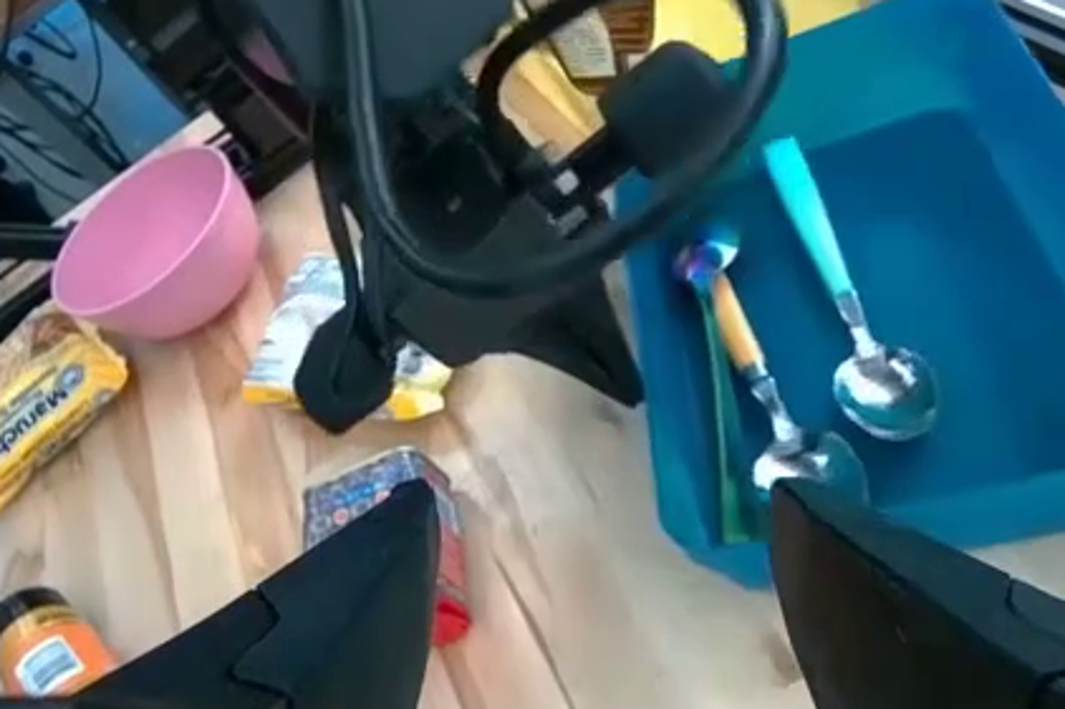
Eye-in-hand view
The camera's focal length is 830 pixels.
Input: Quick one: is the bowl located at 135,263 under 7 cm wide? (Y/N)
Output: N
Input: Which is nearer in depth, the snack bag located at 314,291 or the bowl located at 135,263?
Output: The snack bag is in front.
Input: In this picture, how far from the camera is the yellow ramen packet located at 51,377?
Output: Somewhere near 56 cm.
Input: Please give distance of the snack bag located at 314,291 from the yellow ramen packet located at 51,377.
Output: Roughly 23 cm in a straight line.
